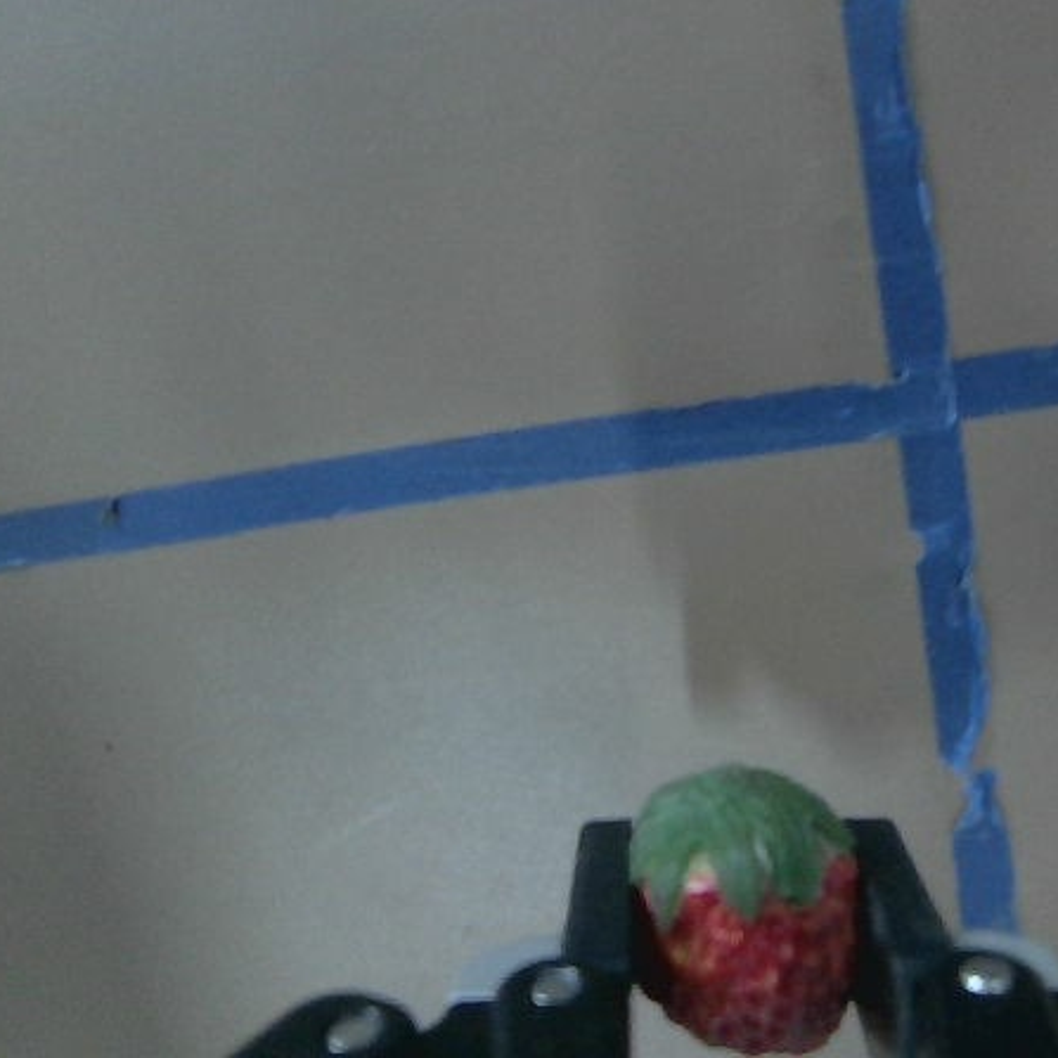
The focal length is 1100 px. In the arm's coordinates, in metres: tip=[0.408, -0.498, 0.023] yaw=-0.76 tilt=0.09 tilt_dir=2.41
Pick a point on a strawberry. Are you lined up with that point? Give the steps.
Strawberry: pixel (742, 867)
Spot straight below the gripper: (737, 889)
Offset right in the picture ≈ 0.001 m
Offset up in the picture ≈ 0.018 m
Picture right, in the arm's axes = (cos(yaw), sin(yaw)) = (cos(-0.76), sin(-0.76)) = (0.725, -0.689)
Picture up, in the arm's axes = (-sin(yaw), cos(yaw)) = (0.689, 0.725)
Move = offset right × picture right + offset up × picture up = 0.001 × (0.725, -0.689) + 0.018 × (0.689, 0.725) = (0.013, 0.012) m
Goal = tip + move = (0.408, -0.498) + (0.013, 0.012) = (0.421, -0.486) m
Length of the move = √(0.013² + 0.012²) = 0.018 m
Lined up (within 0.02 m)? 0.018 < 0.02, so yes
